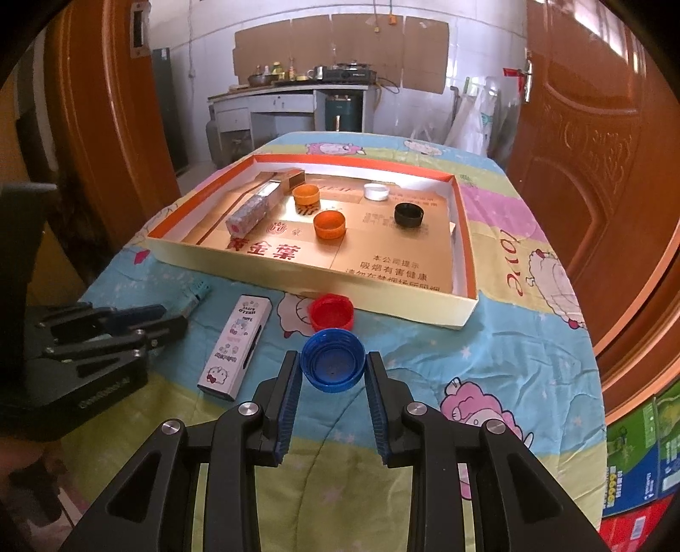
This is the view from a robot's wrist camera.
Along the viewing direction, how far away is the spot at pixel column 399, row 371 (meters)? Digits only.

0.155

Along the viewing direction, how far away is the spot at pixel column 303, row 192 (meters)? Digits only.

0.283

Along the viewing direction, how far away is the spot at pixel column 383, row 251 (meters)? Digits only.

0.231

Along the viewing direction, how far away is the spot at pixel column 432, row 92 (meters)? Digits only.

1.478

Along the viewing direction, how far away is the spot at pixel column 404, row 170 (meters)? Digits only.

0.316

